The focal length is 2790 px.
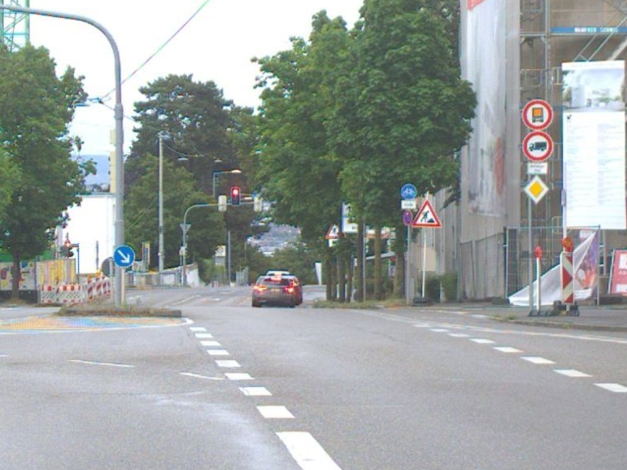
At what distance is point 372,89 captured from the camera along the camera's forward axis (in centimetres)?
7752

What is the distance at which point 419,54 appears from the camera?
76.1m

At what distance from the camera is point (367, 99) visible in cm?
7765

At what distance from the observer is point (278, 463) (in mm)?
17971

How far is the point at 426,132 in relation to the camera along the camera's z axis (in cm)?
7595

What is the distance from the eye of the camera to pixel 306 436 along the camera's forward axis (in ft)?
66.9

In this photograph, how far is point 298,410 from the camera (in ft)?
76.2

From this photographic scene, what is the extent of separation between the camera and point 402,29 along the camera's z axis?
77579 mm

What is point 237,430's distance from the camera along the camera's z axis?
68.9 ft
